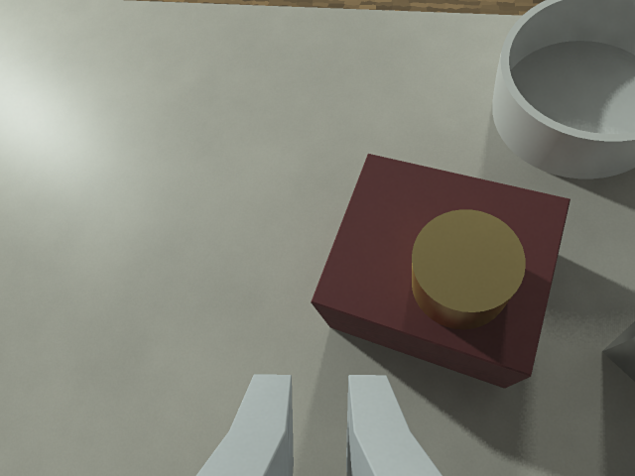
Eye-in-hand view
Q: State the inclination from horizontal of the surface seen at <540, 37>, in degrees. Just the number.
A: 87
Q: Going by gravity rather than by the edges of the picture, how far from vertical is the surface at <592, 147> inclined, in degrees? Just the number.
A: 0
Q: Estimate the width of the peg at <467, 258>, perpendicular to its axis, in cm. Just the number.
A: 3.1
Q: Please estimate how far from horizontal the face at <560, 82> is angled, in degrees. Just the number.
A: 0
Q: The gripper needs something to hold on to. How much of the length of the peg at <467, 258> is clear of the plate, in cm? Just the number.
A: 2.4
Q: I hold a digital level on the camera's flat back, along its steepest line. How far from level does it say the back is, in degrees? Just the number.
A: 25
